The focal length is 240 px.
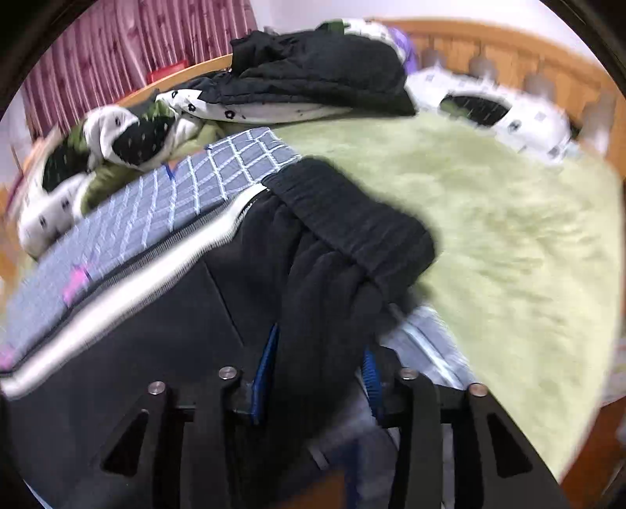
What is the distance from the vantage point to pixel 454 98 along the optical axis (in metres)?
0.475

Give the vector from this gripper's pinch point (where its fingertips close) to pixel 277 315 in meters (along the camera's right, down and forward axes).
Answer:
(-0.024, -0.010, 0.003)

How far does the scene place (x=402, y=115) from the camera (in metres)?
0.483

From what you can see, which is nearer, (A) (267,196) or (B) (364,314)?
(B) (364,314)

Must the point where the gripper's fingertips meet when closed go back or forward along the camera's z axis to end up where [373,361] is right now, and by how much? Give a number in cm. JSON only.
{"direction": "back", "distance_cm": 4.0}

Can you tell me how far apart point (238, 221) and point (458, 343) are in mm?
176

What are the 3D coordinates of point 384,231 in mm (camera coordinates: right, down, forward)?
(36, -19, 125)

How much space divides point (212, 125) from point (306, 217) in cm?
53.8

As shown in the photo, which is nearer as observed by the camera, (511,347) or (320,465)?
(320,465)

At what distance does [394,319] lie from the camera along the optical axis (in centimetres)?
14.6

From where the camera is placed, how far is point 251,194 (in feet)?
0.595

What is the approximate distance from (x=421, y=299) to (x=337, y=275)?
2.78 inches

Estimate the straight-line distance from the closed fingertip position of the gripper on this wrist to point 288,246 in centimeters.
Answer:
5.3

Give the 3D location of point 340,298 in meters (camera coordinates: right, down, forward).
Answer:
(0.011, 0.015, 0.115)

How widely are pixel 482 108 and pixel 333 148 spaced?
1.525 ft

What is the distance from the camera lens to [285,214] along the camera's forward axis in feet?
0.490

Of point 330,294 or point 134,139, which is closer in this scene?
point 330,294

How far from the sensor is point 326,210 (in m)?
0.143

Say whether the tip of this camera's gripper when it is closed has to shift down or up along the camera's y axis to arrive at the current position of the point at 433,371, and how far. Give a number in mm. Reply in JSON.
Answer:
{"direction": "down", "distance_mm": 23}

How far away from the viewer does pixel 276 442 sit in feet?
0.313

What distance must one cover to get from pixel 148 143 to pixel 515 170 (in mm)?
724

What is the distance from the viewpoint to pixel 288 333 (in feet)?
0.379

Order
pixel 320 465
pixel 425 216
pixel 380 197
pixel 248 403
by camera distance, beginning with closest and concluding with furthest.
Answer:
1. pixel 248 403
2. pixel 320 465
3. pixel 425 216
4. pixel 380 197

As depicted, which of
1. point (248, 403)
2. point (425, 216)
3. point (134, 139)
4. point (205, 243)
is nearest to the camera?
point (248, 403)

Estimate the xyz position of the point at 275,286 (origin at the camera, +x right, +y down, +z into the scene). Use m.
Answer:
(-0.025, 0.011, 0.139)

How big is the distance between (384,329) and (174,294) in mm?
152

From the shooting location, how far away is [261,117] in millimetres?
470
